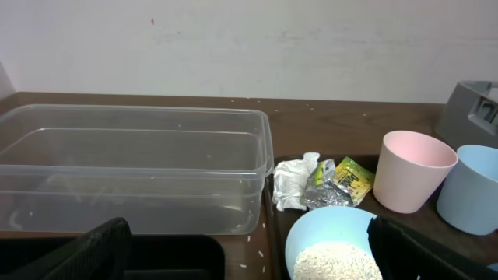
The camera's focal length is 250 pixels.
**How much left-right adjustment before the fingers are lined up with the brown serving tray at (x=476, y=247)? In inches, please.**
9.8 in right, roughly.

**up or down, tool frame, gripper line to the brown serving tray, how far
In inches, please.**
Estimate: 6.1 in down.

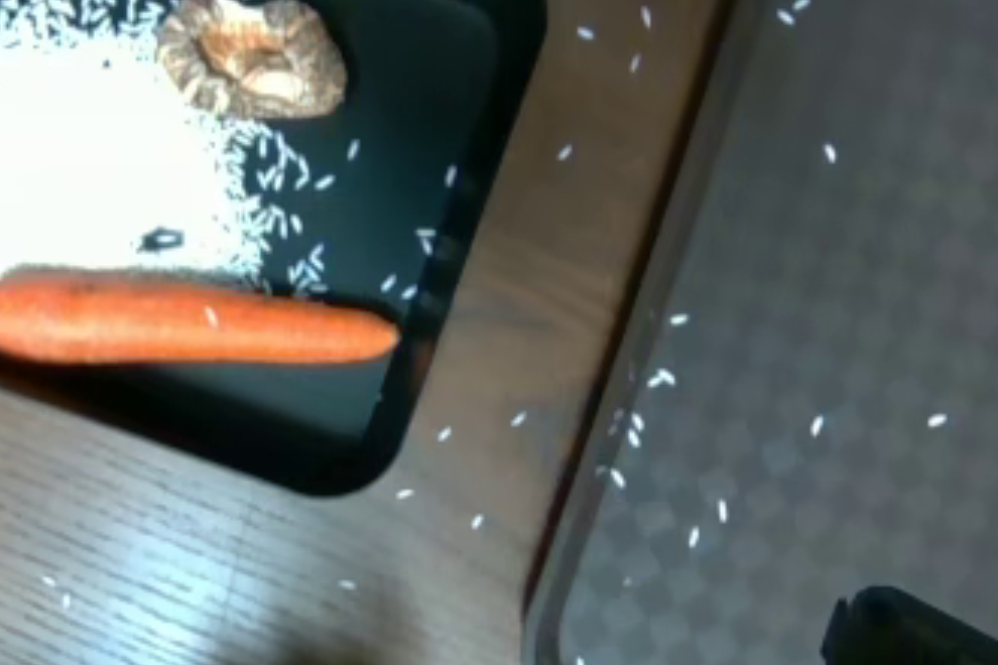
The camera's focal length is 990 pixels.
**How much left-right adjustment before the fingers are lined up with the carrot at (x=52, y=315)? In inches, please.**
4.0 in left, roughly.

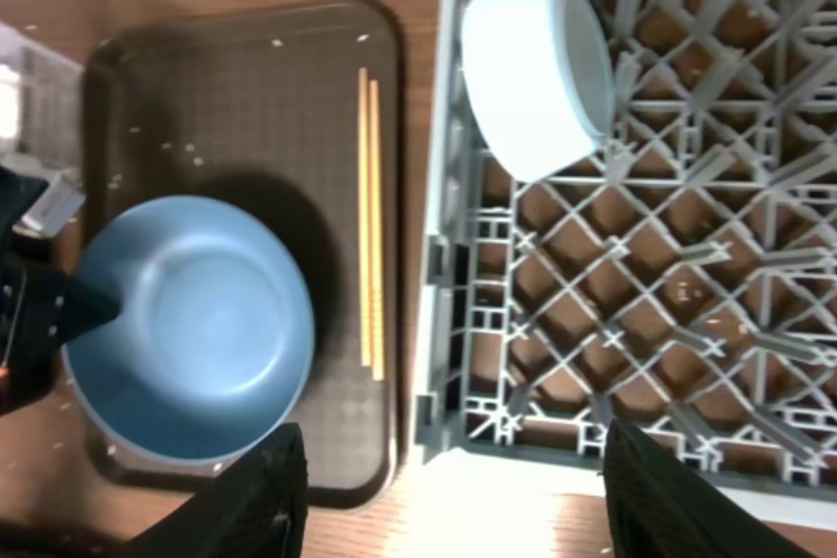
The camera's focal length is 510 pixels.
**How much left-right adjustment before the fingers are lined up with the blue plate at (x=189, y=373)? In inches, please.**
9.2 in left, roughly.

